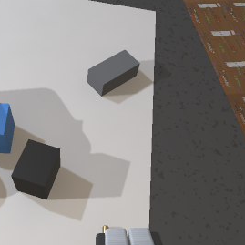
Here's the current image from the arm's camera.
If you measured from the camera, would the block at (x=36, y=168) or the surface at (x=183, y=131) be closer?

the block at (x=36, y=168)

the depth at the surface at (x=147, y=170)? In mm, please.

about 337 millimetres

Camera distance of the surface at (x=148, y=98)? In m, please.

about 0.400 metres

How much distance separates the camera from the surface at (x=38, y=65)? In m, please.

about 0.401 metres

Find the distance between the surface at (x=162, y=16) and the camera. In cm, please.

about 50.4 centimetres

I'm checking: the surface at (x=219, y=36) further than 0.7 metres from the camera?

yes

